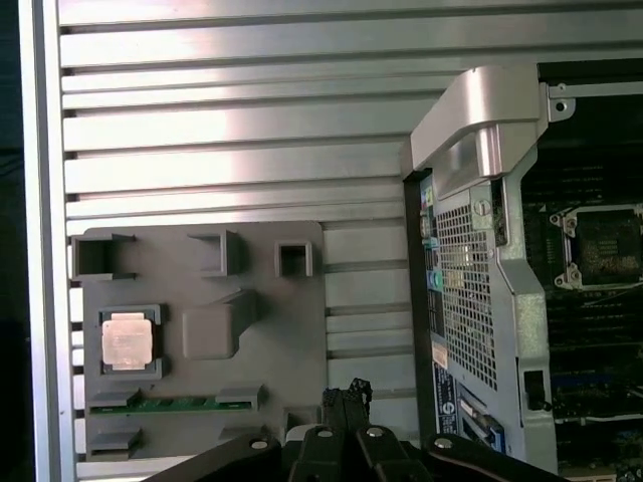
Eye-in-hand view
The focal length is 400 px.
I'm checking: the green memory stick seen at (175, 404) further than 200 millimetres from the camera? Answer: yes
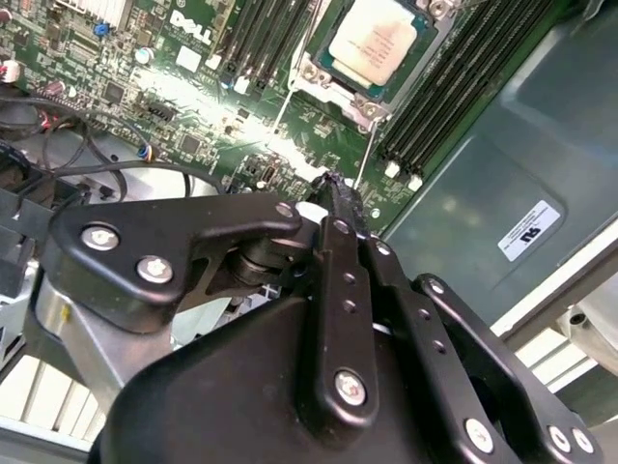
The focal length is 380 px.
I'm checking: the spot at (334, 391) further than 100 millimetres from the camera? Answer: no
